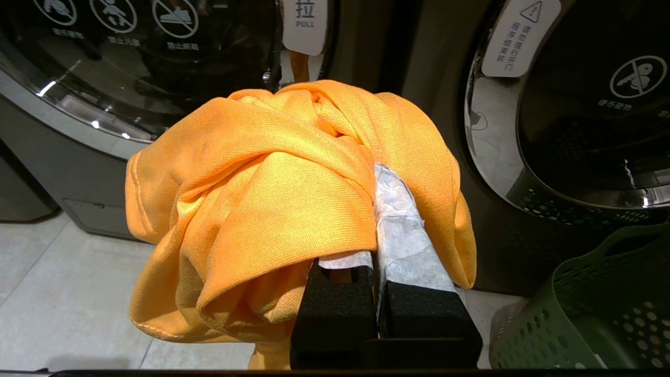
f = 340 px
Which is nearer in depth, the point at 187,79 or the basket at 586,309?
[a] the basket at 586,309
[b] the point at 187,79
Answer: b
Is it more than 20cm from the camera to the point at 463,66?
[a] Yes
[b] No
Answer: a
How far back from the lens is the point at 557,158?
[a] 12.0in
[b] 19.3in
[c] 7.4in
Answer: b
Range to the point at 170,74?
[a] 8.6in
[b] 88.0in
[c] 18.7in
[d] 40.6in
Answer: c
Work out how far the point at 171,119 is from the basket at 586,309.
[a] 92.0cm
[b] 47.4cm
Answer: a
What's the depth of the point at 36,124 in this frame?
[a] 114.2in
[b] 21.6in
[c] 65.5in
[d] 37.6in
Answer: b
